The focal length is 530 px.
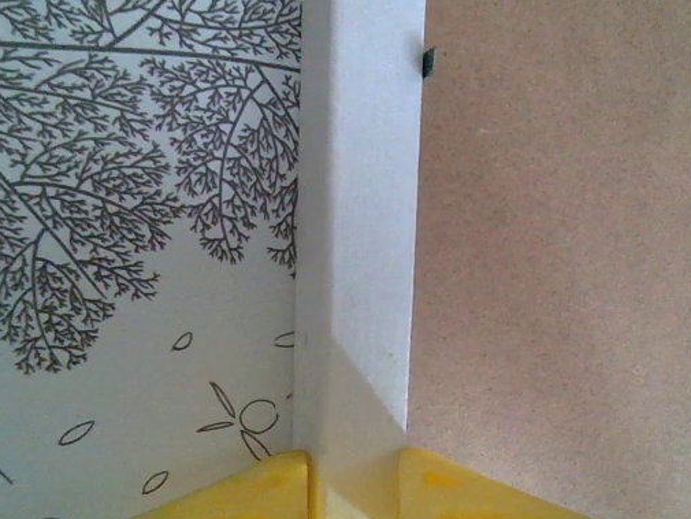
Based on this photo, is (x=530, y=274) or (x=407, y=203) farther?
(x=530, y=274)

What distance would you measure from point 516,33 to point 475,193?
0.105ft

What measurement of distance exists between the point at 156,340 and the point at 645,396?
113mm

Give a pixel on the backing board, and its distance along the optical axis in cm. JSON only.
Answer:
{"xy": [597, 297], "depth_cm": 11.8}

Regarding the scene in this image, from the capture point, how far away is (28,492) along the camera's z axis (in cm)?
8.0

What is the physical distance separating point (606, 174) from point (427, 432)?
0.220 ft

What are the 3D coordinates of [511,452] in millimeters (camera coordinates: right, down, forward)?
(36, 42, 113)

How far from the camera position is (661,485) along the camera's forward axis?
132 millimetres

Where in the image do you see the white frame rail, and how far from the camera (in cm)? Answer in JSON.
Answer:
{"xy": [357, 228], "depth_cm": 8.4}

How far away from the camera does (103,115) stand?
80 mm

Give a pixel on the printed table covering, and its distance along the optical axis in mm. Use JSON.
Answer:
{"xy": [78, 228], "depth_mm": 80}

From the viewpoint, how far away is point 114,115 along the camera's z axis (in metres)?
0.081

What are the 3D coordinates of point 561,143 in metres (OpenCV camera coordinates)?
(0.044, -0.024, 0.111)

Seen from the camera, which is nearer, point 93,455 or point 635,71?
point 93,455

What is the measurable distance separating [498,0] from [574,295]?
0.062 m

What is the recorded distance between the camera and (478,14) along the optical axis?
0.101 metres

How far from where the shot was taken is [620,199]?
0.388ft

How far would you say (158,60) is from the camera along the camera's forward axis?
3.27 inches

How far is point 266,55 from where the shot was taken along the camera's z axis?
89mm
